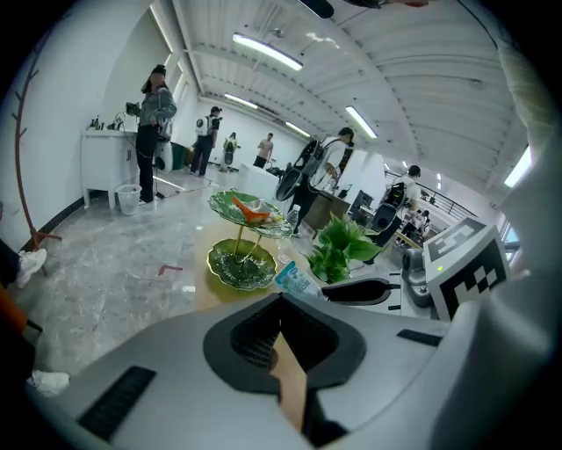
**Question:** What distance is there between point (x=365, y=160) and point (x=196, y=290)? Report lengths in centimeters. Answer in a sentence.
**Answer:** Taking depth into account, point (x=365, y=160) and point (x=196, y=290) are 517 centimeters apart.

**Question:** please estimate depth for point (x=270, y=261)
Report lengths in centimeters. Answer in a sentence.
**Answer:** Point (x=270, y=261) appears at a camera distance of 51 centimeters.

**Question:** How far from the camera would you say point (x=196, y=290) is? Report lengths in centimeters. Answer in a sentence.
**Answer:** Point (x=196, y=290) has a depth from the camera of 32 centimeters.

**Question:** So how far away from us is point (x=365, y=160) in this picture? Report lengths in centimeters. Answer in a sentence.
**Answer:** Point (x=365, y=160) sits 371 centimeters from the camera.

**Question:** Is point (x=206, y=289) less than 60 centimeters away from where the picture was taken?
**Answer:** Yes

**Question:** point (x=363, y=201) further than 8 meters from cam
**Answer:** No

